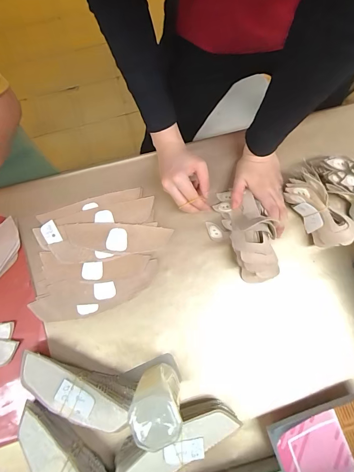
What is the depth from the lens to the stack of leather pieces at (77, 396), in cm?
44.1
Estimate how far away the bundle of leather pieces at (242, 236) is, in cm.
47.3
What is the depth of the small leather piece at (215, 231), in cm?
51.6
